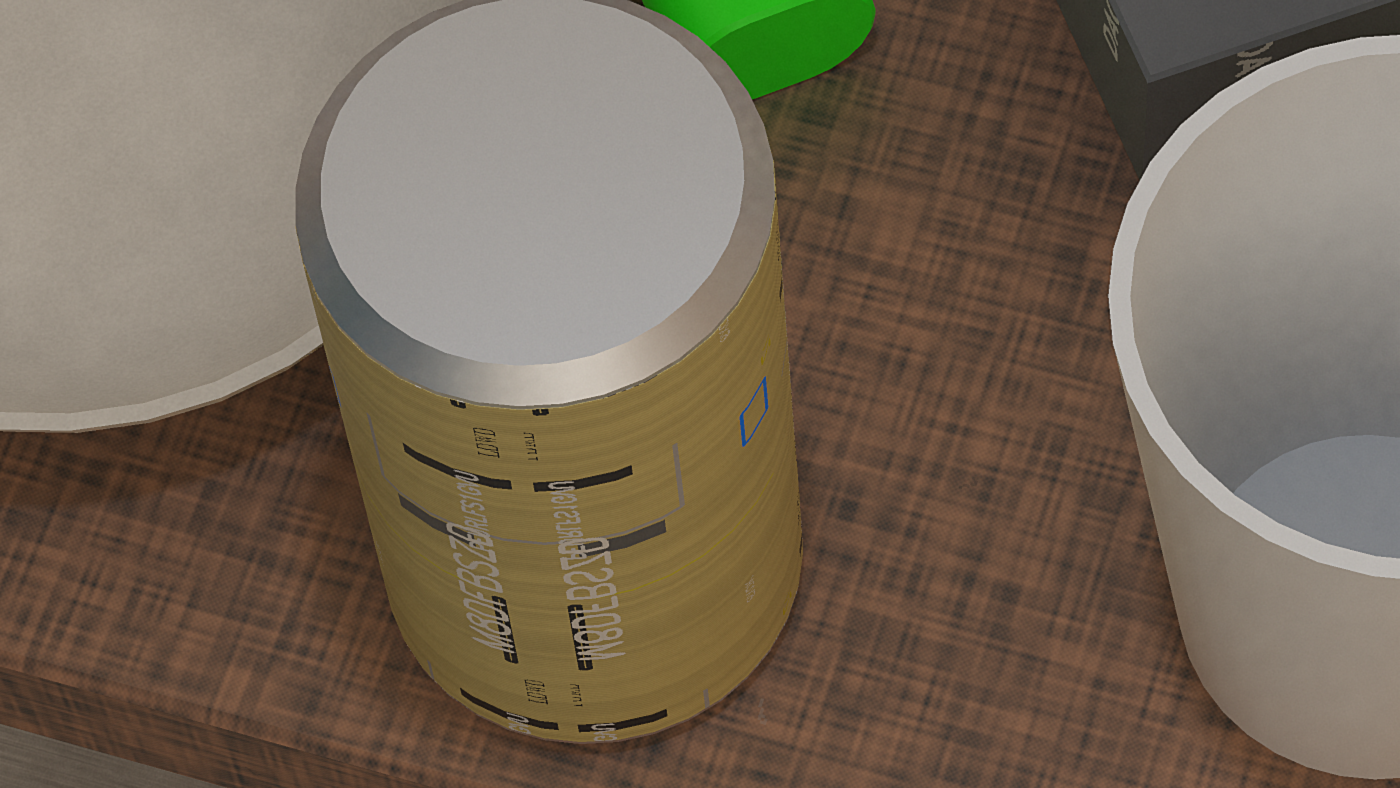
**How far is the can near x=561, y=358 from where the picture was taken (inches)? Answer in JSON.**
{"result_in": 25.8}

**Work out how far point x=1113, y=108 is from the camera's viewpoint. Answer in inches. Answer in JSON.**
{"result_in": 31.6}

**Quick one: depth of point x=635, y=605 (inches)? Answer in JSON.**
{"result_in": 28.2}

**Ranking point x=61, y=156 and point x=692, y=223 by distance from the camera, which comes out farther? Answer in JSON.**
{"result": "point x=61, y=156"}

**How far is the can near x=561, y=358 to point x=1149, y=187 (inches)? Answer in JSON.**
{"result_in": 3.6}

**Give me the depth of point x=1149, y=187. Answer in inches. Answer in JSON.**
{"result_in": 27.1}

